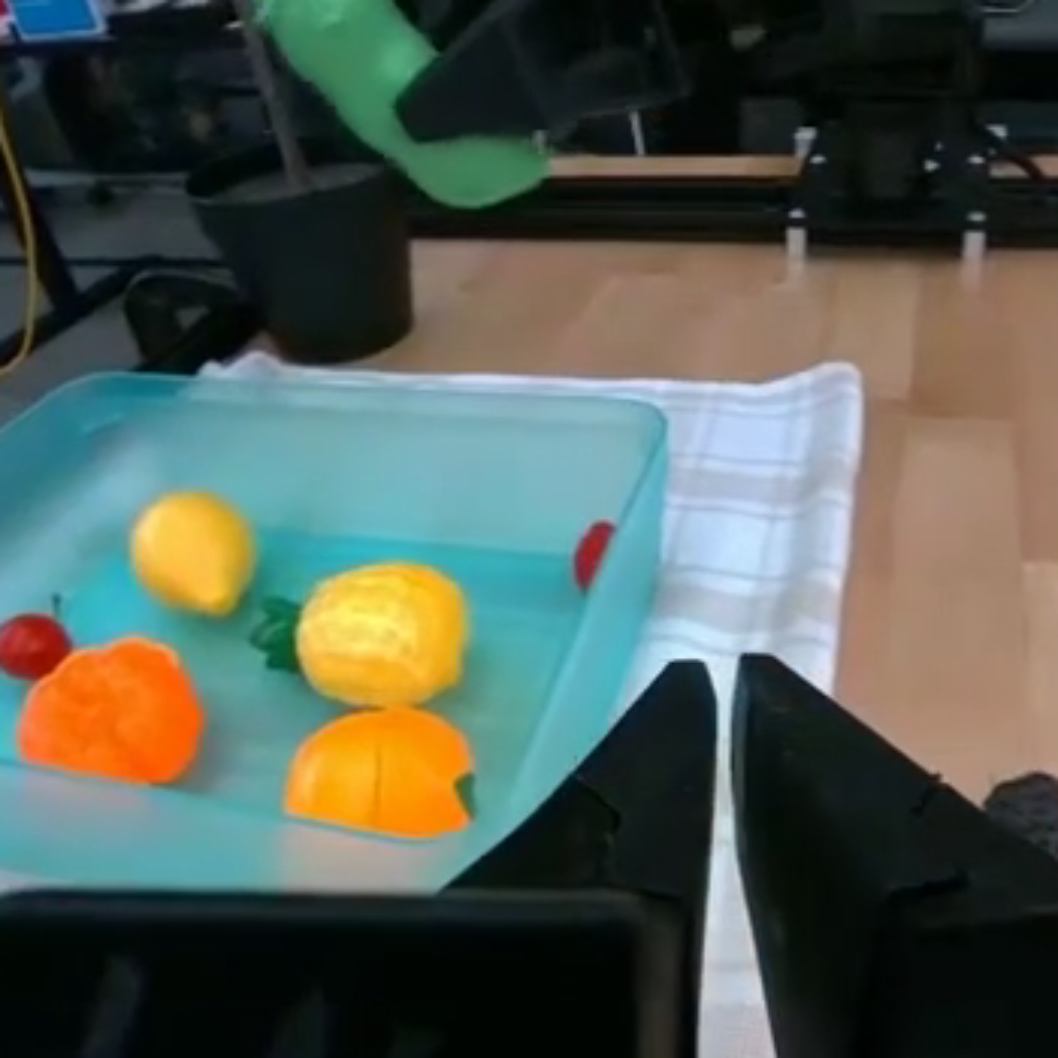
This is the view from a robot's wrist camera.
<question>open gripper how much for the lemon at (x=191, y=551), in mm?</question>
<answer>About 43 millimetres.</answer>
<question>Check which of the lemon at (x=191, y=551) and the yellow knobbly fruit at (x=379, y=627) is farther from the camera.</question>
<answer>The lemon.</answer>
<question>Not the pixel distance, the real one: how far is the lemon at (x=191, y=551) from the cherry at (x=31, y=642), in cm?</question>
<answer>About 6.2 centimetres.</answer>
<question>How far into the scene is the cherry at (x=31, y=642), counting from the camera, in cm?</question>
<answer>About 34.1 centimetres.</answer>
